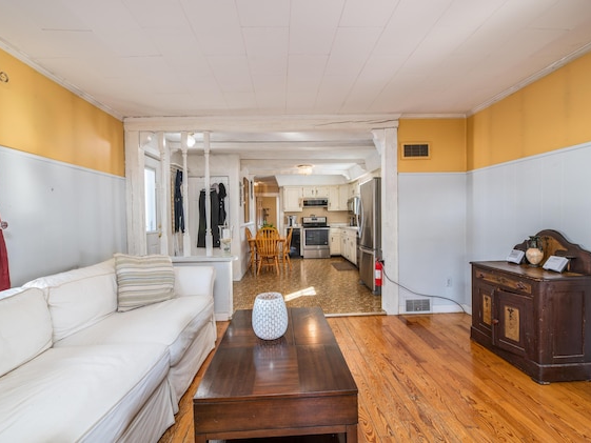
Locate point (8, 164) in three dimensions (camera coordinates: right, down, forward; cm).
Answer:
(-192, -38, 195)

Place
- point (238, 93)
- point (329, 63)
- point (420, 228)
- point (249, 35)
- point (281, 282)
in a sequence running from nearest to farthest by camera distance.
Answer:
point (249, 35), point (329, 63), point (238, 93), point (420, 228), point (281, 282)

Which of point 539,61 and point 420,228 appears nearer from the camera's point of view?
point 539,61

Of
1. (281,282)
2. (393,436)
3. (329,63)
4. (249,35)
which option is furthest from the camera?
(281,282)

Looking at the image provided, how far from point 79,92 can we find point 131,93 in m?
0.43

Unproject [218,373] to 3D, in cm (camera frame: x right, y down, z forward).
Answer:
(-36, 71, 135)

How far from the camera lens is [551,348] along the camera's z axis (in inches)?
79.7

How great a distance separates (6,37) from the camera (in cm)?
188

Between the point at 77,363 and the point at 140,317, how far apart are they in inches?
25.9

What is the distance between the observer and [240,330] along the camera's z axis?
1825 millimetres

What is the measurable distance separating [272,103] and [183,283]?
79.6 inches

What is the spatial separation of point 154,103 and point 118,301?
6.64 ft

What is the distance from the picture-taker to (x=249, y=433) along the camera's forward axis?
1.17m

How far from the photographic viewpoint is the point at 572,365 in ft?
6.65

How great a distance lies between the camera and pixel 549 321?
2022 millimetres

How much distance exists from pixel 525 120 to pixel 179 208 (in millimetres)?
4912

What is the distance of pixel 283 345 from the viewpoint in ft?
5.31

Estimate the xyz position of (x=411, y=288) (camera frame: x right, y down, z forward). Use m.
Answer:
(1.42, 0.82, 3.51)

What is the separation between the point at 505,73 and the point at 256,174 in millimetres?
5449

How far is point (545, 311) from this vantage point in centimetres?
202

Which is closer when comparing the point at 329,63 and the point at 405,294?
the point at 329,63

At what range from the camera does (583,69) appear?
83.6 inches

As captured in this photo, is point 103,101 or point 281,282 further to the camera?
point 281,282
